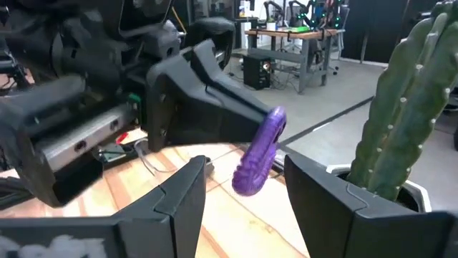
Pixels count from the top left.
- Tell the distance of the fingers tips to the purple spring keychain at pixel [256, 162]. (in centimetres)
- The purple spring keychain at pixel [256, 162] is located 1.3 centimetres from the end effector's fingertips.
